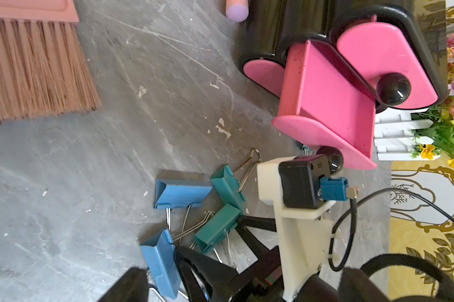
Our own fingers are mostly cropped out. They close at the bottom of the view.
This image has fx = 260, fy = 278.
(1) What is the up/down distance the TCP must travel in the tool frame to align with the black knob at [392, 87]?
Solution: Up by 0.5 inches
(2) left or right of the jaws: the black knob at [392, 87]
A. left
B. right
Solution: B
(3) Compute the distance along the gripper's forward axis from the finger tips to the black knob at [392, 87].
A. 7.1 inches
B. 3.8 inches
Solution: A
